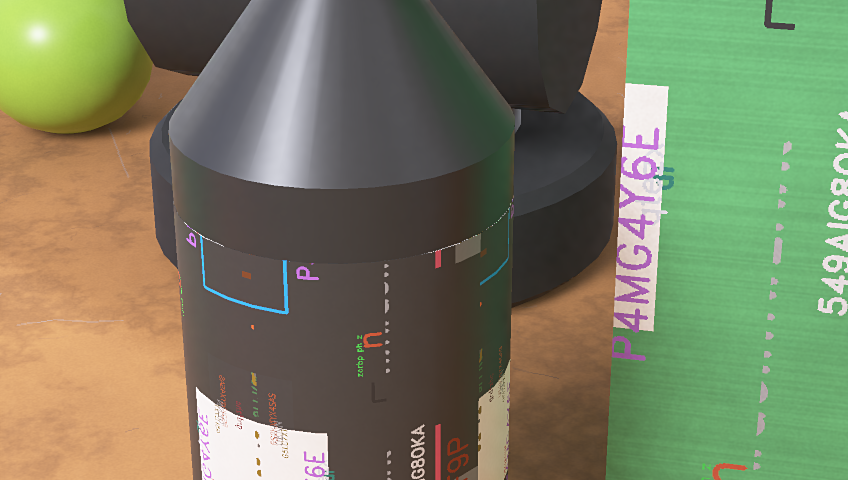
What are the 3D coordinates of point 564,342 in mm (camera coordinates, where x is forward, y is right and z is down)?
(476, 39, 28)

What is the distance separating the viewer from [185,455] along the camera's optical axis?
0.425 meters

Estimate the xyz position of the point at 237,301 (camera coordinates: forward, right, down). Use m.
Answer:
(0.327, -0.035, 0.012)

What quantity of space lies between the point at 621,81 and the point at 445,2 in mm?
224

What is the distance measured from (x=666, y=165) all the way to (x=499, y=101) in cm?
4.1

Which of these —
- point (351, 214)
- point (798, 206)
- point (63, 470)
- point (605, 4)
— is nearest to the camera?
point (351, 214)

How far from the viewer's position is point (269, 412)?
1.097ft

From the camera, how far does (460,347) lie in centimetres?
33.5

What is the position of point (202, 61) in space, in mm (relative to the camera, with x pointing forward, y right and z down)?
(497, -64, -52)

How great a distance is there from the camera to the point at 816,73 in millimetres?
340

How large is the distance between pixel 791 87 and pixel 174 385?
19.2 centimetres

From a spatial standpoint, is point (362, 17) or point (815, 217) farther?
point (815, 217)

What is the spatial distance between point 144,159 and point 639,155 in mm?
277

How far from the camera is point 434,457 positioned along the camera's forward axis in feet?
1.119

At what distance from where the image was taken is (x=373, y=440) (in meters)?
0.334

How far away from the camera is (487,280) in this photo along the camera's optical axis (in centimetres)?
33.6

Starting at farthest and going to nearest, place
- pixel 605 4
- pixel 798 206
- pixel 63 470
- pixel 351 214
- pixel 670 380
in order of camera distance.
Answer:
pixel 605 4, pixel 63 470, pixel 670 380, pixel 798 206, pixel 351 214

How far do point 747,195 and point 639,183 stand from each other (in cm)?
2.2

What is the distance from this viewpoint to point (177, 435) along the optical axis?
0.433 metres

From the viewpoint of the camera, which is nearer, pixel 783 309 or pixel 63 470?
pixel 783 309

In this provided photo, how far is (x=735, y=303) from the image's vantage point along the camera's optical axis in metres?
0.366

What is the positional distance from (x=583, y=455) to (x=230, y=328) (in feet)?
0.413
